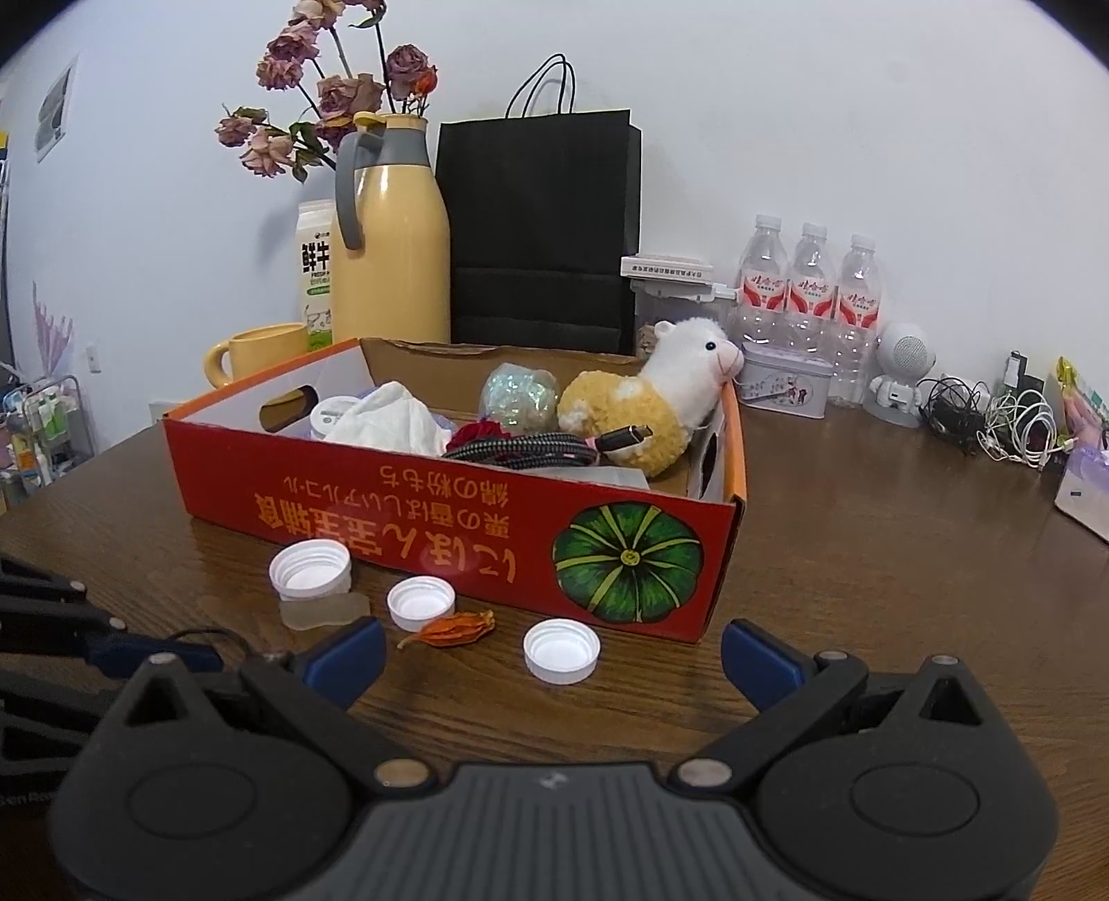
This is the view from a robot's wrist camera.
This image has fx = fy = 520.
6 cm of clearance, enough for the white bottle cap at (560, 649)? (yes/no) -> yes
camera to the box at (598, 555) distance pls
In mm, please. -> 202
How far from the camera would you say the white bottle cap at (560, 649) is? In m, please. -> 0.198
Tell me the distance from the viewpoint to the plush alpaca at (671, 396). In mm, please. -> 321
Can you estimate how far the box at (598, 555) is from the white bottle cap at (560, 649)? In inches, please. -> 1.6
